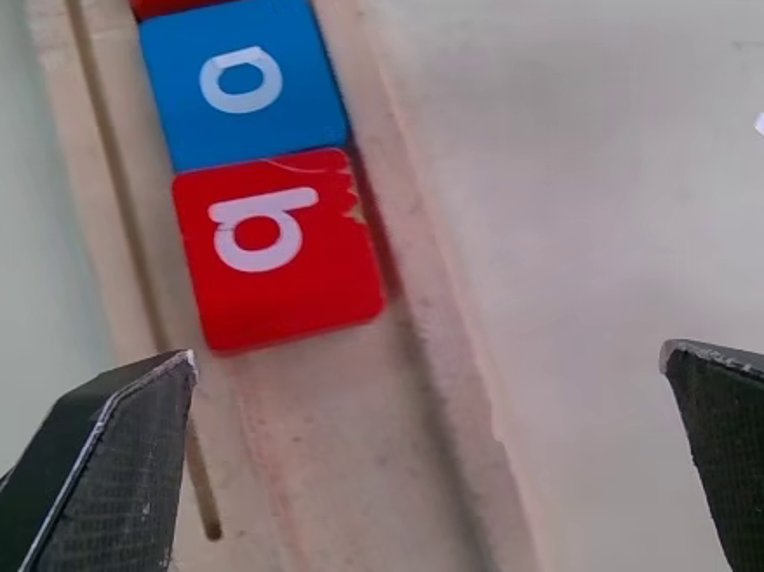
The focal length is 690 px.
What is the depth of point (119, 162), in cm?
12.1
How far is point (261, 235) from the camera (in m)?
0.117
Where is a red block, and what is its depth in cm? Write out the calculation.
Location: (277, 239)
Edges: (259, 162), (299, 336)
Size in the image = √((299 − 259)² + (336 − 162)²) = 179 px
Physical size ≈ 3.1 cm
Distance = focal length × physical size ÷ size in the image = 690 × 3.1 ÷ 179 = 11.9 cm
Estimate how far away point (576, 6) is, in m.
0.138
